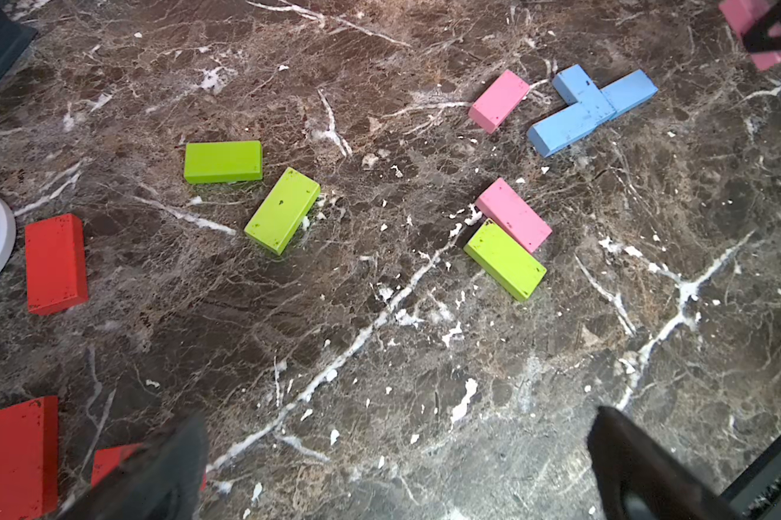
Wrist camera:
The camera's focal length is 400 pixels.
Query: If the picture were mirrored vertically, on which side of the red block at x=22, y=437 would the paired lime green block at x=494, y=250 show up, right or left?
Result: right
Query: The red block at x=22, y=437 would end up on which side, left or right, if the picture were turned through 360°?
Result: left
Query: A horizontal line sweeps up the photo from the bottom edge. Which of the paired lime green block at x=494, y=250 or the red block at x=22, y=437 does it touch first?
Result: the red block
